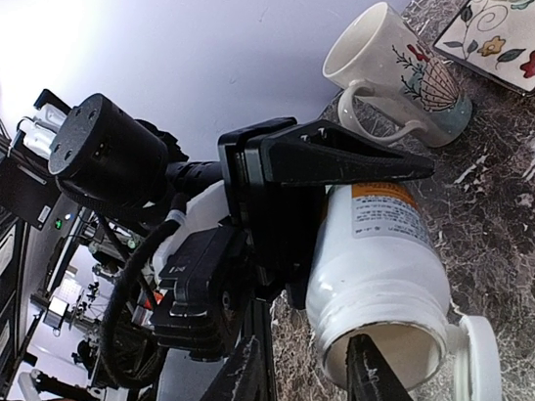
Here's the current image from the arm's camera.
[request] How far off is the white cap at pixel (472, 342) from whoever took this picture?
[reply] 2.8 in
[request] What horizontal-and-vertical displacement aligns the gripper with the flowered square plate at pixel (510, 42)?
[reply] right 8.5 in, up 3.7 in
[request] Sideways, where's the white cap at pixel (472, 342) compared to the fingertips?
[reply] right 1.7 in
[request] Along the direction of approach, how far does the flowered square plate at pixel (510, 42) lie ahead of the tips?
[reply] 10.3 in
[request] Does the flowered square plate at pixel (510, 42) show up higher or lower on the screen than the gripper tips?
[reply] higher
